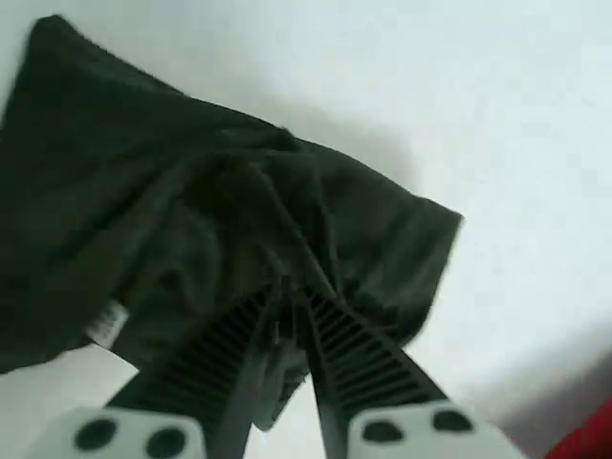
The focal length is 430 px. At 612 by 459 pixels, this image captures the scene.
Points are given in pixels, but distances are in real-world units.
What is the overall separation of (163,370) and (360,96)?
14.1 centimetres

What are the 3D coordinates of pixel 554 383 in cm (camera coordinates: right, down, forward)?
(12.8, 8.0, 21.9)

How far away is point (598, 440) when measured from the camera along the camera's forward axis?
0.194 m

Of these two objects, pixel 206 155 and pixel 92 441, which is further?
pixel 206 155

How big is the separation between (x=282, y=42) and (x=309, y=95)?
24 mm

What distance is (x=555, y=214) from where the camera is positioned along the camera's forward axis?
0.201 meters

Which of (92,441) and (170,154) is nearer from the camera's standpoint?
(92,441)

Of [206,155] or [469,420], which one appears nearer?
[469,420]

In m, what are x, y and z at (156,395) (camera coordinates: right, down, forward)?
(-0.028, 0.032, 0.083)

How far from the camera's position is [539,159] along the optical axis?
19.6cm

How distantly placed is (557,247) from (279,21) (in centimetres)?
16.3

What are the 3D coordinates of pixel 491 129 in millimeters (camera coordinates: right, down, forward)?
(84, -43, 193)

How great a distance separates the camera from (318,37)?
182 millimetres

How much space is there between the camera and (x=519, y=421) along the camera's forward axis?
22.3cm

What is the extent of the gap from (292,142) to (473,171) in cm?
8.4

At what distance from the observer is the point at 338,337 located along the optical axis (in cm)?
10.2

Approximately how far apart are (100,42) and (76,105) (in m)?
0.028

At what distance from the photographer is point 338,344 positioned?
0.099 meters

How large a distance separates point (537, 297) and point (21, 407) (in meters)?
0.255

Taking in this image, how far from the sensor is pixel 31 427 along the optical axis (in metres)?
0.212

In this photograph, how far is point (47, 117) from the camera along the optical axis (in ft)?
0.608
